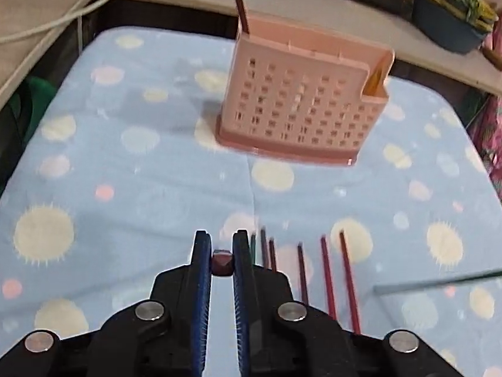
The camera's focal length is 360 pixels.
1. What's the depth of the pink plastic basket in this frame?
About 372mm.
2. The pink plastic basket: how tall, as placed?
It's 144mm tall.
